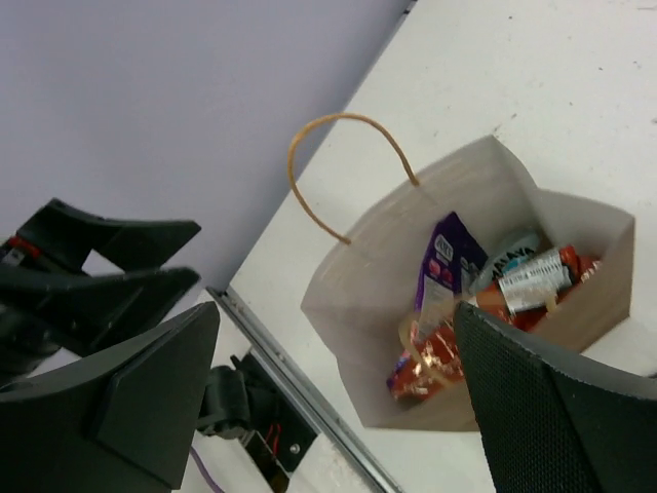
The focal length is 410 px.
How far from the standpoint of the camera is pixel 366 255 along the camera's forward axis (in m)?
0.348

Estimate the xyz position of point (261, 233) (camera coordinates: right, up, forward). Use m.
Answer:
(-0.158, 0.040, 0.845)

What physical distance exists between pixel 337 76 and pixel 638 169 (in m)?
0.540

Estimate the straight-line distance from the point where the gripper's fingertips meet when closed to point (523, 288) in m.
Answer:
0.186

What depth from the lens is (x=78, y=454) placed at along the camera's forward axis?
7.0cm

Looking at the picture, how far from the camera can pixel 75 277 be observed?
0.256 m

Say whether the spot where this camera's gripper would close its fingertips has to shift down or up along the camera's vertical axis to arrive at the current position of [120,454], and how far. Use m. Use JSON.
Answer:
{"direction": "down", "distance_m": 0.024}

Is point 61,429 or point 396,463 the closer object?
point 61,429

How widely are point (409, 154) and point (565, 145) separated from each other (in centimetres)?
22.6

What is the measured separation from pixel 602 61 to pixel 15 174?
79.2 cm

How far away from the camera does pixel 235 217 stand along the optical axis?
31.04 inches

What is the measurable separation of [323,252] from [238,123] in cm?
27.0

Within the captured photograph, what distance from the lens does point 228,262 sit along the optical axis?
82.9 centimetres

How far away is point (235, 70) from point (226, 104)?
5.6 cm

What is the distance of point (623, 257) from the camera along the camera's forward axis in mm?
243

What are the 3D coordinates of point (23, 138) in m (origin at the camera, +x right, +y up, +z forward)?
(-0.408, 0.149, 0.519)

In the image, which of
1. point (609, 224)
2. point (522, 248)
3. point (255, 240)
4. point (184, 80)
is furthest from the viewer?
point (255, 240)

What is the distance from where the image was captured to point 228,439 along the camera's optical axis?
552mm

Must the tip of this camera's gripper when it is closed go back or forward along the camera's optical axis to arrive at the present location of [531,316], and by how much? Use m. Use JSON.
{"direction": "forward", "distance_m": 0.123}

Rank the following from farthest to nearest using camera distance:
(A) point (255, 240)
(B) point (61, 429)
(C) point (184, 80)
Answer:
(A) point (255, 240), (C) point (184, 80), (B) point (61, 429)

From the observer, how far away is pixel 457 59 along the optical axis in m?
0.662

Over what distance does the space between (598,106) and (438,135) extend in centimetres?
21.4

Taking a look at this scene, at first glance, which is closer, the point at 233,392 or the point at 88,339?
the point at 88,339

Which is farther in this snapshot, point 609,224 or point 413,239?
point 413,239

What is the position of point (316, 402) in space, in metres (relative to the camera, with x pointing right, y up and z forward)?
(-0.030, -0.224, 0.606)

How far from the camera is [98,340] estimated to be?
0.855 feet

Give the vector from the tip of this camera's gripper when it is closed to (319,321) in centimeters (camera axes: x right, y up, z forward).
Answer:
(-1.3, -3.9, 18.4)
